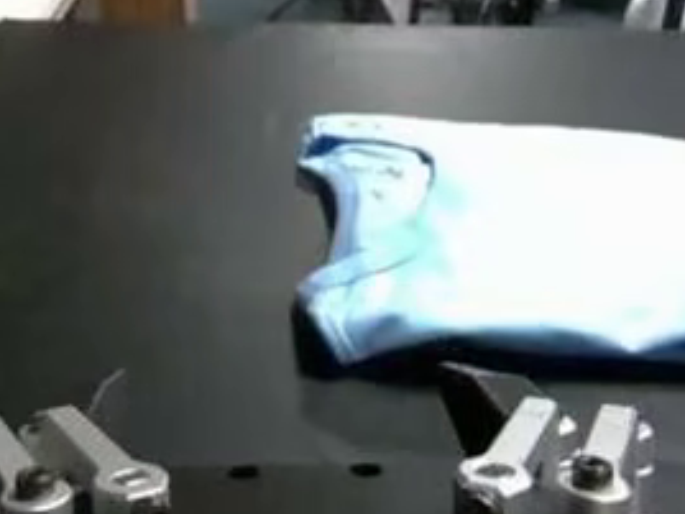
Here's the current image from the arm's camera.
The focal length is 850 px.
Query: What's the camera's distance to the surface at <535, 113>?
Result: 597 millimeters
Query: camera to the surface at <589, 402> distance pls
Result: 334 millimeters
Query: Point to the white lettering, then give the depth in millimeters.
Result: I don't see the white lettering anywhere in the frame.
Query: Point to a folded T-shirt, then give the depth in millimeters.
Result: <624, 244>, 399 millimeters
